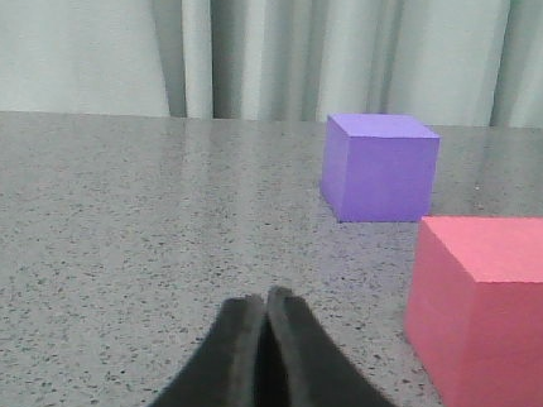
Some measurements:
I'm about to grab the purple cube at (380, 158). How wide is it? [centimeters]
7.9 cm
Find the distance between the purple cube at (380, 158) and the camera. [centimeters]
39.8 cm
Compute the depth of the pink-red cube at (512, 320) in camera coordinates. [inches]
8.9 in
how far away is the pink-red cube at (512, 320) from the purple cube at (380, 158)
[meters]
0.185 m
